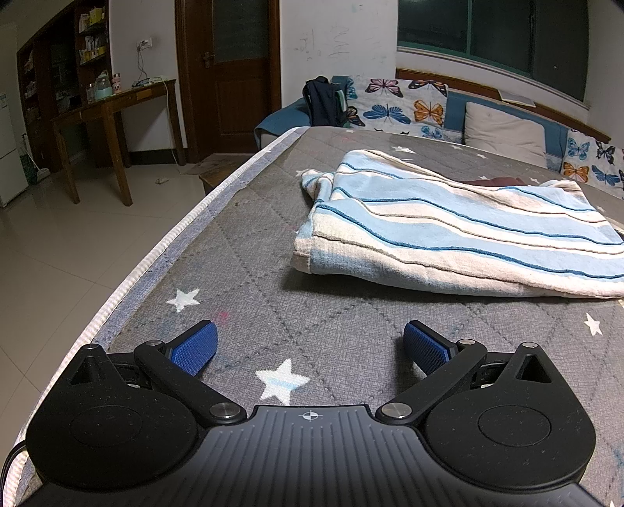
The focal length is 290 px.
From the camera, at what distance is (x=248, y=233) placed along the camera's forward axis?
23.9 cm

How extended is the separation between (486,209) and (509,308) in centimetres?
11.5

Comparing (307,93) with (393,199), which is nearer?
(393,199)

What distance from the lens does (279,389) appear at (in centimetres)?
13.1

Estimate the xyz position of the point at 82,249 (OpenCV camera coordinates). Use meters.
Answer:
(-1.364, -0.045, 1.359)

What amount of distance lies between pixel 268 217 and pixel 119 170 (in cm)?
186.0

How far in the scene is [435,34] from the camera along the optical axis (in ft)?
5.819

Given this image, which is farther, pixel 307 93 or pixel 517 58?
pixel 517 58

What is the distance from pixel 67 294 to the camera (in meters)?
1.073

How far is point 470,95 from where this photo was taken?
1441 millimetres

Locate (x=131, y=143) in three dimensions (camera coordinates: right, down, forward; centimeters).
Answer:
(-172.2, -109.4, 228.9)

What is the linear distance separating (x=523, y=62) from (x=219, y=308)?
3.070 m

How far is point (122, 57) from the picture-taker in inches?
68.61

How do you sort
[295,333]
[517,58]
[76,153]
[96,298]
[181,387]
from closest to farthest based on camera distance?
[181,387]
[295,333]
[96,298]
[517,58]
[76,153]

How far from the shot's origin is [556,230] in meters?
0.224

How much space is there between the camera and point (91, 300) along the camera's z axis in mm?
1060

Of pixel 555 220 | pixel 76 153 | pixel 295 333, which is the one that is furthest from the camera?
pixel 76 153

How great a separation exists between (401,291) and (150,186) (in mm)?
2274

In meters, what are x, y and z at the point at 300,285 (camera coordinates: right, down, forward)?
(-0.006, 0.019, 0.190)

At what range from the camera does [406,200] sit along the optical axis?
0.229 meters

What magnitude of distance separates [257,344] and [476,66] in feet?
8.835

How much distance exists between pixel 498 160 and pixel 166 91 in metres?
2.289

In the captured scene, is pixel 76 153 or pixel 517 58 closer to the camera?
pixel 517 58
